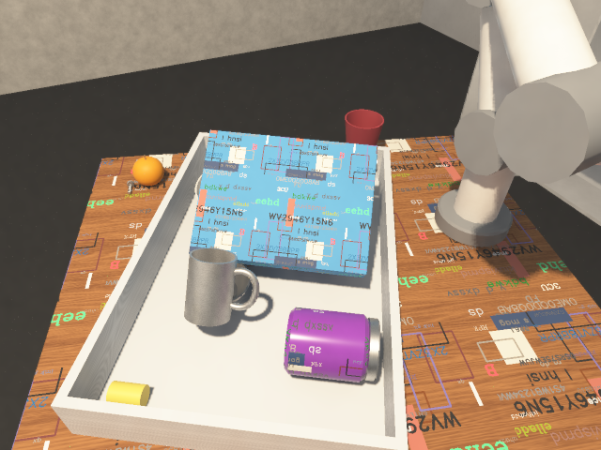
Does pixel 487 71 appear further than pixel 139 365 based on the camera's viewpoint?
Yes

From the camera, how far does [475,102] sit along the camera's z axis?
186.0 cm

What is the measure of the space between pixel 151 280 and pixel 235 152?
25.0cm

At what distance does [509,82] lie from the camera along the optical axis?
2.145 ft

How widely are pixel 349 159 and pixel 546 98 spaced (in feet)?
1.031

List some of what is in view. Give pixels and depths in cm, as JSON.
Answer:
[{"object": "mug", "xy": [214, 287], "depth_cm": 58.8}, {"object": "jar", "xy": [331, 345], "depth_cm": 55.7}, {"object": "box", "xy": [287, 202], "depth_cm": 68.7}, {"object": "cup", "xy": [364, 122], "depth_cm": 100.7}]

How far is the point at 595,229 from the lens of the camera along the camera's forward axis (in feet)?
6.003

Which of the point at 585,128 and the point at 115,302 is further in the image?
the point at 115,302

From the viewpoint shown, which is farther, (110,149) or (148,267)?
(110,149)

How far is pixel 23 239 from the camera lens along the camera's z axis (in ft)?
5.644

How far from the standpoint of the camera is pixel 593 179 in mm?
2020

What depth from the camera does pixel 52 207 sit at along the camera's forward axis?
6.109 feet

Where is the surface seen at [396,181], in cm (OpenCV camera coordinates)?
(20.6, -9.4, 95.3)

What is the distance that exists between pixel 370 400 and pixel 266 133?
6.244 feet

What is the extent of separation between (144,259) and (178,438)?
277mm

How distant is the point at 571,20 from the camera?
1.616ft

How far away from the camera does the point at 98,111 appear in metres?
2.472

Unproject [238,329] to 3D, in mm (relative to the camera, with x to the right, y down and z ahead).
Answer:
(-94, 157, 666)
